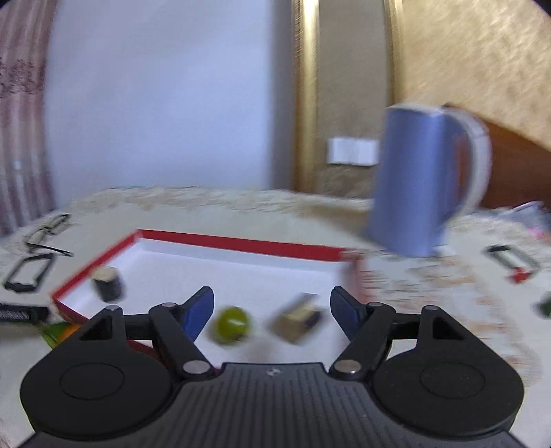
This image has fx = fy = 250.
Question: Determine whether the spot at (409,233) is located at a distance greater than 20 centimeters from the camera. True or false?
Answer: True.

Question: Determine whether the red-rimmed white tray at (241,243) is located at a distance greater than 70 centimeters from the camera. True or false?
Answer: False.

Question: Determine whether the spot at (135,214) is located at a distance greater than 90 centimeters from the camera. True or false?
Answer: False.

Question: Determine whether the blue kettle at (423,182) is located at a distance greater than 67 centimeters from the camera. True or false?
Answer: False.

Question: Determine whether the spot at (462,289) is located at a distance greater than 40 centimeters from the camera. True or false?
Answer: False.

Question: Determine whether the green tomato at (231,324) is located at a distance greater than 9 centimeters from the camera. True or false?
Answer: True.

